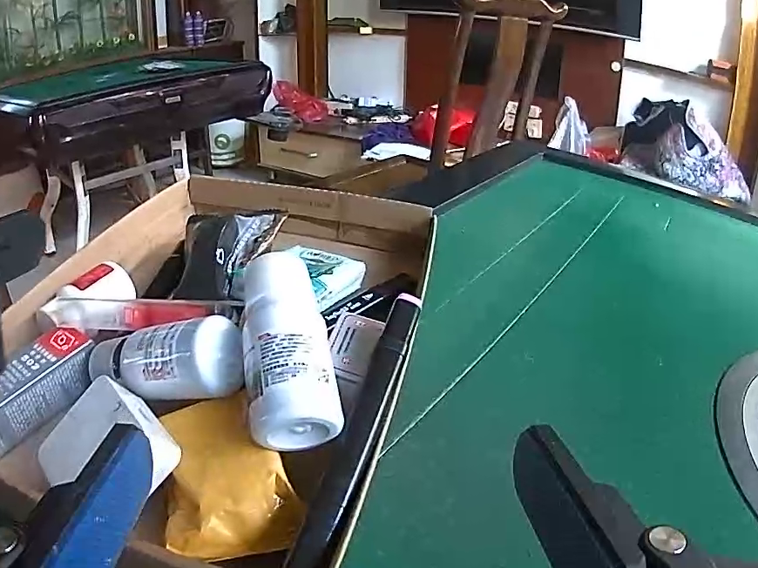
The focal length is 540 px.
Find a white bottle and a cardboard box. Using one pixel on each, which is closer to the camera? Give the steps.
White bottle: at (296, 410), depth ≈ 17.5 cm
Cardboard box: at (383, 233), depth ≈ 39.3 cm
Depths: 17.5 < 39.3
Answer: white bottle
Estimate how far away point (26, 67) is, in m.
2.407
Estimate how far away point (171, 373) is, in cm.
20.9
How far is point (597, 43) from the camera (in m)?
1.871
